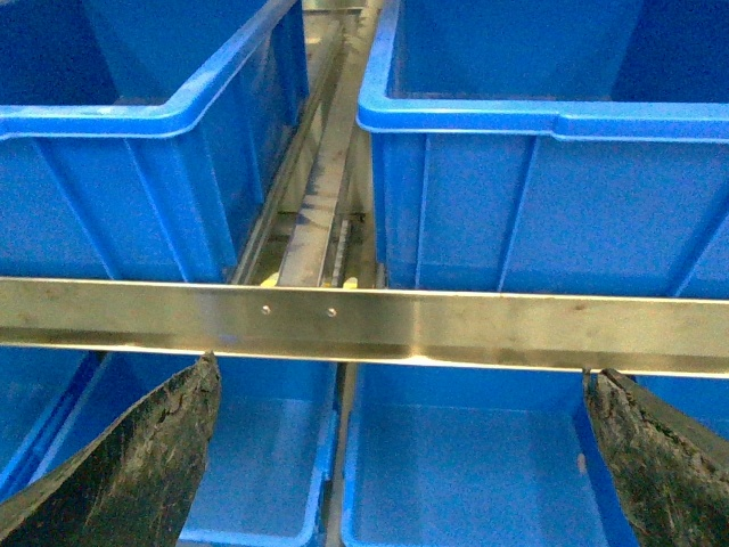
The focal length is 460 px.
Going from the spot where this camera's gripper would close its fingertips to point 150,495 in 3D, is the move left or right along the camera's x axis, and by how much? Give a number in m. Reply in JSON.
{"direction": "left", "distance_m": 0.044}

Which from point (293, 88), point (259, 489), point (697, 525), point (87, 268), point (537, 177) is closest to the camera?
point (697, 525)

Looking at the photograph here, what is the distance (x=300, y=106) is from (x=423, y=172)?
0.34 meters

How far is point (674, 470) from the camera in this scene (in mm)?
75

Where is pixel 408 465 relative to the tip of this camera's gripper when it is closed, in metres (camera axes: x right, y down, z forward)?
(0.070, 0.314, 0.712)

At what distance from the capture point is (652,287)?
354mm

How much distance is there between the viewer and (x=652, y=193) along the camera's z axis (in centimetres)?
29.6

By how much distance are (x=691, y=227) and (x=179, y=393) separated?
349mm

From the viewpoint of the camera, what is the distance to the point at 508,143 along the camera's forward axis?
0.28 metres

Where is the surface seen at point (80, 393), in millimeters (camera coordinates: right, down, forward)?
(-503, 204, 795)

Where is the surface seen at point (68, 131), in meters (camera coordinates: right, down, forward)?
(-0.188, -0.093, 0.285)

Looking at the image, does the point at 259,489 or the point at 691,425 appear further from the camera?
the point at 259,489

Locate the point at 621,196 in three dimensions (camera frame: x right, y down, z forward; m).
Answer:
(0.171, -0.054, 0.300)

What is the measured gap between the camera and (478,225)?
0.33m

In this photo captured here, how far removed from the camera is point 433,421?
858mm

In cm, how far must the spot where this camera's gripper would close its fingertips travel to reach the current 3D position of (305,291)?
23.2

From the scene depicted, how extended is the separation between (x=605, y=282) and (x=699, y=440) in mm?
311

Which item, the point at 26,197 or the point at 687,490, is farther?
the point at 26,197

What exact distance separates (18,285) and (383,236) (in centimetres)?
27.7

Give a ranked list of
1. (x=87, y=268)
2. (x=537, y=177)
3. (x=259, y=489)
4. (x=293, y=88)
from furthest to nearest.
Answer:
1. (x=259, y=489)
2. (x=293, y=88)
3. (x=87, y=268)
4. (x=537, y=177)

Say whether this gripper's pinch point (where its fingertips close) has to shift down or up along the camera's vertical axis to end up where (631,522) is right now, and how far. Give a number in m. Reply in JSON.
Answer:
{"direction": "down", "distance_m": 0.025}

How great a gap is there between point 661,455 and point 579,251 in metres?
0.28

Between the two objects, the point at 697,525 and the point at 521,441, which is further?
the point at 521,441

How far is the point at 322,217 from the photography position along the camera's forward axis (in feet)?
1.54

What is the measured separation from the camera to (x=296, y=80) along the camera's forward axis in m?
0.59

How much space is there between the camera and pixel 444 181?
31.0 cm

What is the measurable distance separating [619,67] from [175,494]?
2.521 feet
